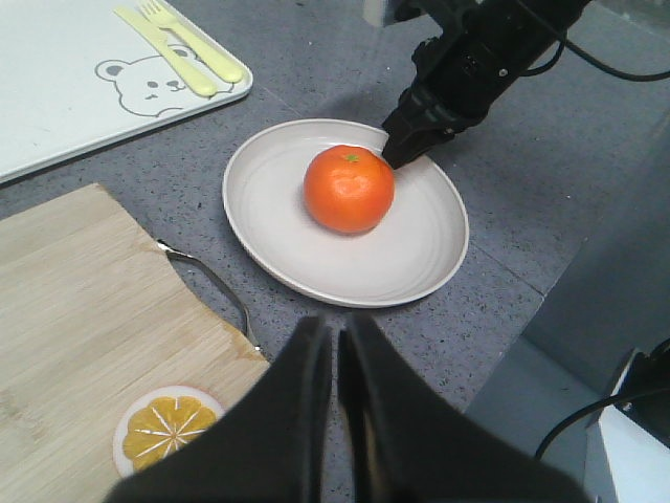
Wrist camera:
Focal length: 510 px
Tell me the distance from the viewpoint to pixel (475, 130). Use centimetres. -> 56.0 centimetres
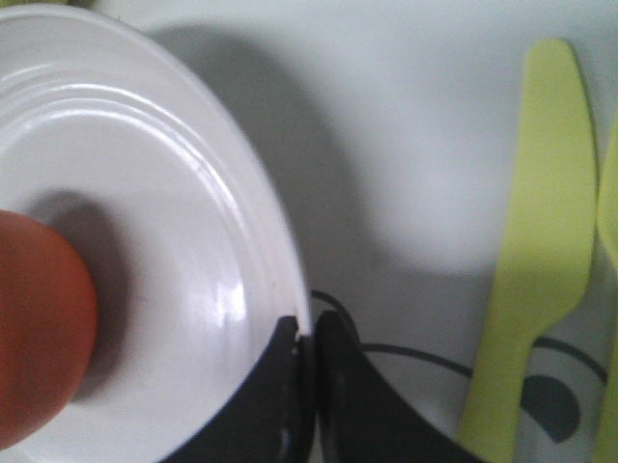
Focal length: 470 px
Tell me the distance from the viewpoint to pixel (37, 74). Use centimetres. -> 16.0 centimetres
